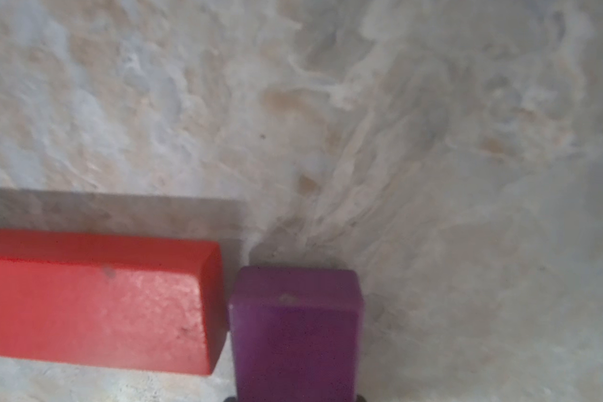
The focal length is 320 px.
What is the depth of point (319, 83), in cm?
6.9
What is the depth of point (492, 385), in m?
0.093
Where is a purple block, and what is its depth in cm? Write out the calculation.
Pixel: (294, 308)
Edges: (235, 374), (354, 379)
Size in the image = sqrt((354 - 235)^2 + (379 - 374)^2) = 119 px
Actual size ≈ 2.8 cm
Distance = focal length * actual size / size in the image = 320 * 2.8 / 119 = 7.5 cm
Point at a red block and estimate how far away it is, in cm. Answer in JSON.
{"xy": [79, 298], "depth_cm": 7.6}
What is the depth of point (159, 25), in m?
0.068
